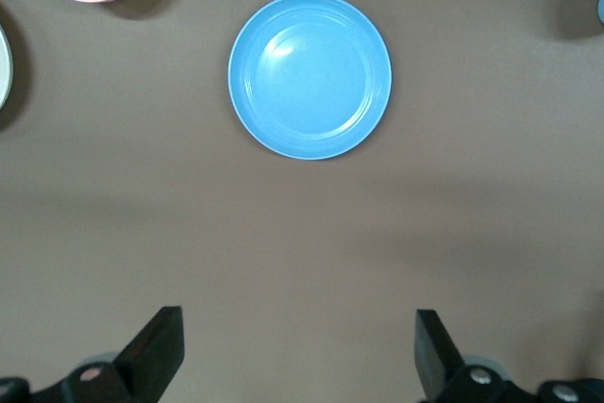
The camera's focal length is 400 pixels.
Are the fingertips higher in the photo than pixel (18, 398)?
Yes.

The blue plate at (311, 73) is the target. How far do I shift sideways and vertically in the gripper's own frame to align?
0.008 metres left; 0.147 metres up.

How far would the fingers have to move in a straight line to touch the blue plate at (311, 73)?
0.380 metres.

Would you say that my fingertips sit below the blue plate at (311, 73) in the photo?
Yes.

